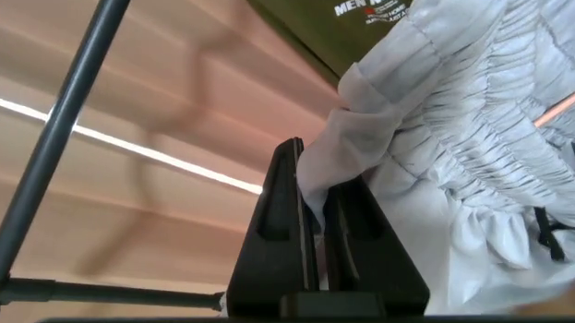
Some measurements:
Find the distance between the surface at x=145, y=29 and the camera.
17.0 inches
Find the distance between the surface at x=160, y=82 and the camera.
19.3 inches
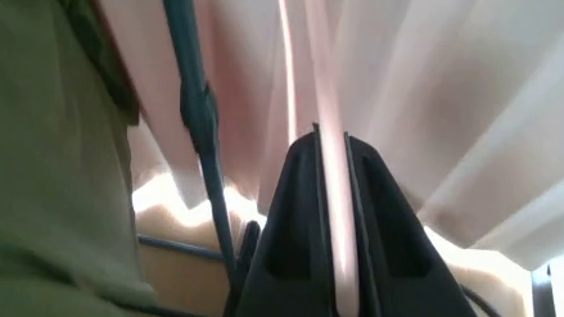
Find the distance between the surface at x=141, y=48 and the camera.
22.3 inches
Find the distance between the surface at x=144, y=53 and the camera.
22.8 inches
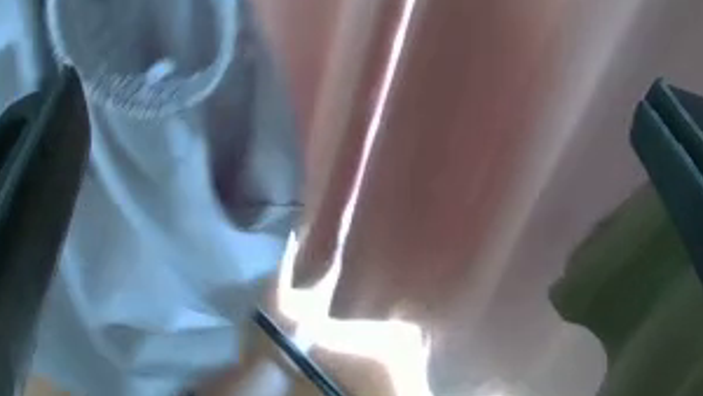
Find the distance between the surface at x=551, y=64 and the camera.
26.4 inches
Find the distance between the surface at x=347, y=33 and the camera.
30.2 inches
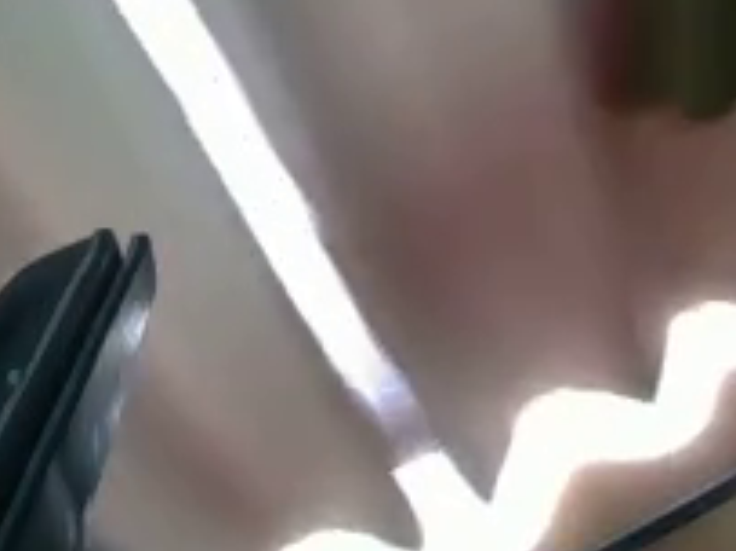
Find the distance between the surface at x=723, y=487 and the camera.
43.5 inches
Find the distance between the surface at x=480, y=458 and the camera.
40.1 inches
